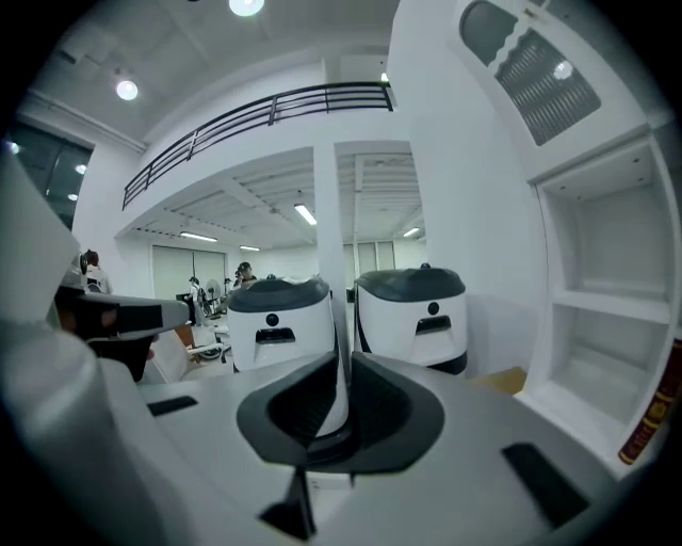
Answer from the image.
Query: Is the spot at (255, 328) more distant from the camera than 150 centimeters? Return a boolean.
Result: False
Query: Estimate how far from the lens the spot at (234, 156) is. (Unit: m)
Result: Approx. 1.445 meters.
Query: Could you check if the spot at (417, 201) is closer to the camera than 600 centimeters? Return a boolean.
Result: True
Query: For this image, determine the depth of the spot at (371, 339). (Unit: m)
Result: Approx. 0.703 meters.
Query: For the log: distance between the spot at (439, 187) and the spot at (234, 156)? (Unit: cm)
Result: Approx. 217.4 centimeters.
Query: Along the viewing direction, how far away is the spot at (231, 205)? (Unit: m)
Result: Approx. 2.809 meters.
